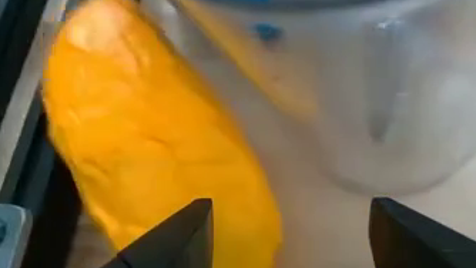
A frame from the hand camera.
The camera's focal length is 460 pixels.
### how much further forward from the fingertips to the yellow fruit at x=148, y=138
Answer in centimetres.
1.2cm.

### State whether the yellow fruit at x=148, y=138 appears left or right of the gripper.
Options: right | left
left

